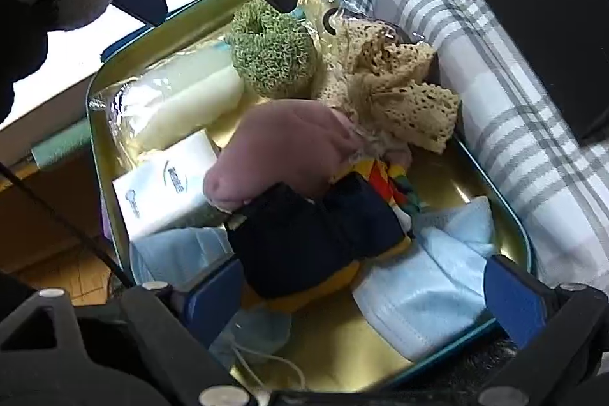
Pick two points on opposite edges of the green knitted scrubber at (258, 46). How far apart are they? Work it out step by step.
Physical span ~ 6.1 cm
Edge pixels: (226, 33), (317, 71)
Apparent span = sqrt((317 - 226)**2 + (71 - 33)**2) = 99 px
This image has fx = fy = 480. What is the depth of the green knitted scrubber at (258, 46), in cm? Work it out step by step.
Distance = focal length * physical span / apparent span = 480 * 6.1 / 99 = 29.6 cm
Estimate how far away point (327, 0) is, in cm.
33.3
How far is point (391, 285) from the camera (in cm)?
21.4
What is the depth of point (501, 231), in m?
0.235
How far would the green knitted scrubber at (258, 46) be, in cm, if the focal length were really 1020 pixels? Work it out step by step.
Distance = focal length * physical span / apparent span = 1020 * 6.1 / 99 = 62.8 cm
